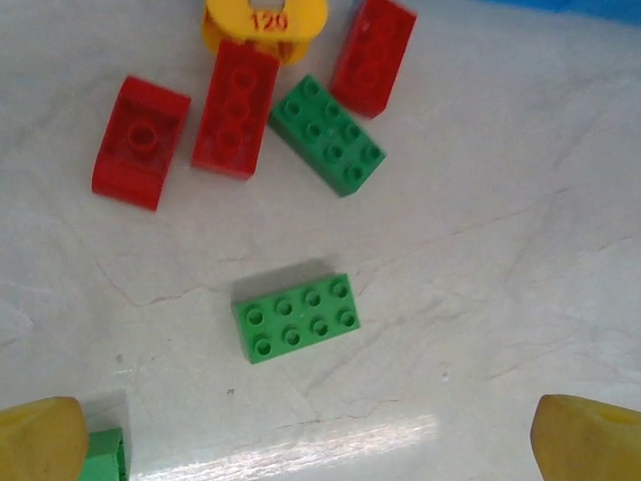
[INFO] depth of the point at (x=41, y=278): 21.2 cm.
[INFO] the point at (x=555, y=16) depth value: 33.2 cm.
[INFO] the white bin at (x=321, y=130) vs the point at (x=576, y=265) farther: No white bin in view.
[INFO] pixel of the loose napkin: Not in this picture.
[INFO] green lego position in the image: (x=296, y=316)
